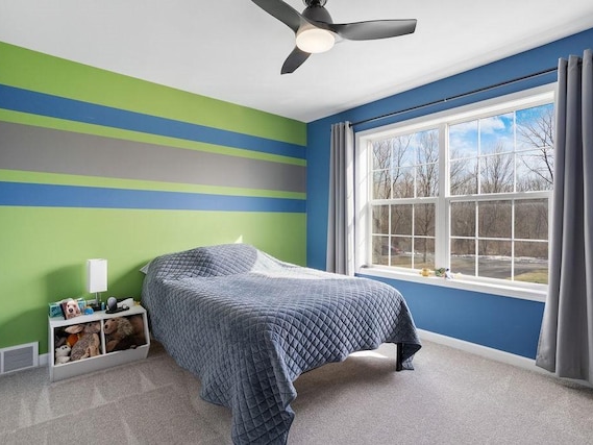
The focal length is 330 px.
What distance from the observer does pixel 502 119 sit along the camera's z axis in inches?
114

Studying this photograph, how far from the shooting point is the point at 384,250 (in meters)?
3.81

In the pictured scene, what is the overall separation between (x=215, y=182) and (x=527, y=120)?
3.02 meters

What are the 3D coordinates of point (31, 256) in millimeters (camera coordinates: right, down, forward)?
(-2082, 271, 2677)

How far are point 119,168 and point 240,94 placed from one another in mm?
1424

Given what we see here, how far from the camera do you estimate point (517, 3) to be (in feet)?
6.75

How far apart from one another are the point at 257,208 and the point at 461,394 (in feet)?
9.01

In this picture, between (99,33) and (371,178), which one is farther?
(371,178)

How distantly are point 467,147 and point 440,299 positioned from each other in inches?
57.8

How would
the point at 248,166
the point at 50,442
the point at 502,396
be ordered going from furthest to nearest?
the point at 248,166
the point at 502,396
the point at 50,442

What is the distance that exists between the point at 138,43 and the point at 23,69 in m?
0.93

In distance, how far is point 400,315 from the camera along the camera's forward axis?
248cm

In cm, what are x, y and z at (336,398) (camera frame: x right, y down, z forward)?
(26, 114, 215)

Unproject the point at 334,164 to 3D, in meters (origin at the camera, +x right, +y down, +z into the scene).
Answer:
(0.45, -0.70, 3.96)

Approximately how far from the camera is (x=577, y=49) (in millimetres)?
2317

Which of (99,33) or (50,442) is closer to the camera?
(50,442)

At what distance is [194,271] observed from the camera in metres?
2.98

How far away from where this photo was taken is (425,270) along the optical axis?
3292 millimetres

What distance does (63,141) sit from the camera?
280cm

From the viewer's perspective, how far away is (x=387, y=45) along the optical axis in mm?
2560

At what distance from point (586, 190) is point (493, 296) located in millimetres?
1066

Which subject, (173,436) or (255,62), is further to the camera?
(255,62)

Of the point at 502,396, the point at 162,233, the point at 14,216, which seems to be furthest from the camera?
the point at 162,233
